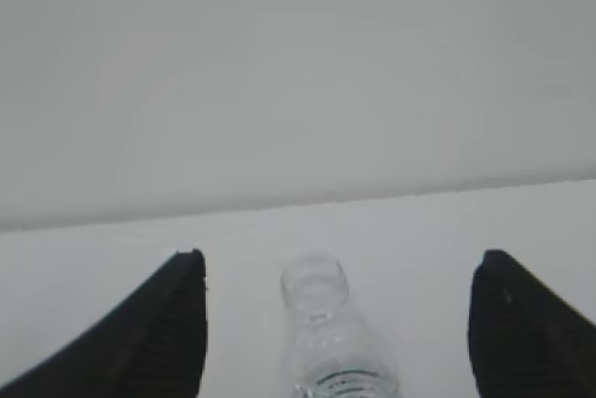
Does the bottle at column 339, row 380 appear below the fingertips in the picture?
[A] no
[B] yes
B
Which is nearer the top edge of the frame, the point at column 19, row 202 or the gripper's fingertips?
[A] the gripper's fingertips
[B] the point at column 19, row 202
B
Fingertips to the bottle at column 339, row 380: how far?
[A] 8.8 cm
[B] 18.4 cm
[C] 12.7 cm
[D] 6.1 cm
B
